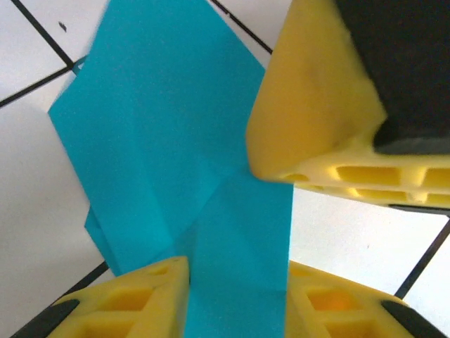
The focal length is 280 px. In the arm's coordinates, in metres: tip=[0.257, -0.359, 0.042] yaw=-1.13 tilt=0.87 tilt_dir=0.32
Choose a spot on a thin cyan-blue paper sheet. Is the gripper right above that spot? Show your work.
Thin cyan-blue paper sheet: pixel (150, 119)
Where the gripper would land: (217, 275)
Error right in the picture ≈ -0.034 m
Error up in the picture ≈ 0.068 m
Picture right, in the arm's axes = (cos(yaw), sin(yaw)) = (cos(-1.13), sin(-1.13)) = (0.427, -0.904)
Picture up, in the arm's axes = (-sin(yaw), cos(yaw)) = (0.904, 0.427)
Move = error right · picture right + error up · picture up = -0.034 · (0.427, -0.904) + 0.068 · (0.904, 0.427) = (0.047, 0.060) m
Target = tip + move = (0.257, -0.359) + (0.047, 0.060) = (0.304, -0.299) m
Distance to move = √(0.047² + 0.060²) = 0.076 m
Lined up (within 0.02 m)? 0.076 ≥ 0.02, so no
